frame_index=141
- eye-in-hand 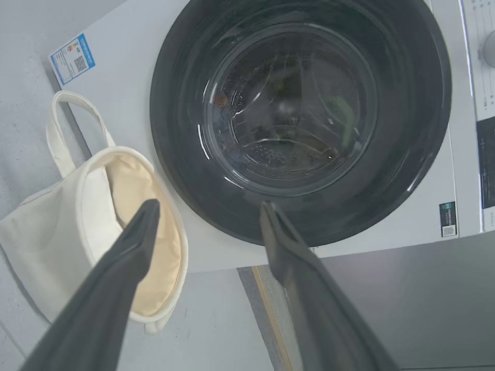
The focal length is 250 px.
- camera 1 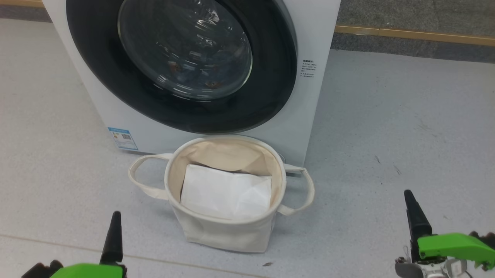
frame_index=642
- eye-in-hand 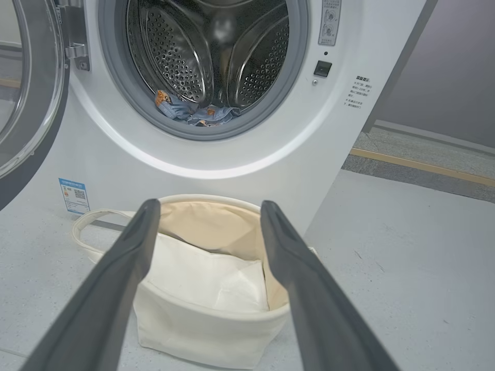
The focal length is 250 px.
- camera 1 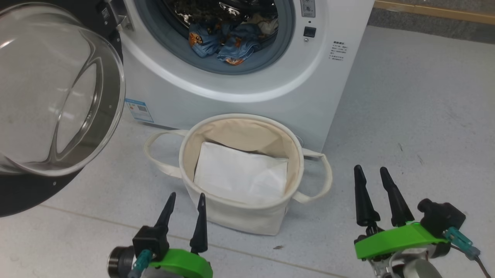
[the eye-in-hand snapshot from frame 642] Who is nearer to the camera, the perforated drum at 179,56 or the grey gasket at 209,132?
grey gasket
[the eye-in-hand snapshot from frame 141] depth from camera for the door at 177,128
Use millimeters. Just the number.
457
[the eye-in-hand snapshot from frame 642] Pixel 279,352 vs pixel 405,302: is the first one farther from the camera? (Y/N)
N
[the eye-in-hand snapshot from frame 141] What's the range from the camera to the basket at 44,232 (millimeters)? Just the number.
303
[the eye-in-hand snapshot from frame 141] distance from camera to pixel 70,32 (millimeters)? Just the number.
465
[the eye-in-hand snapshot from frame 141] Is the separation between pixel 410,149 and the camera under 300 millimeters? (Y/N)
N
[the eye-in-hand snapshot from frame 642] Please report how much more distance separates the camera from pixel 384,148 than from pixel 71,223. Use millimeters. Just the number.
656
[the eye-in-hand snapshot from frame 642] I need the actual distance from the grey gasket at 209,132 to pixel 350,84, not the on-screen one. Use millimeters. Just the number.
255
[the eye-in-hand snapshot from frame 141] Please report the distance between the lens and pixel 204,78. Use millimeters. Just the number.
439
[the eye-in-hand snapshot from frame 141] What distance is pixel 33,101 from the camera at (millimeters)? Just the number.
492
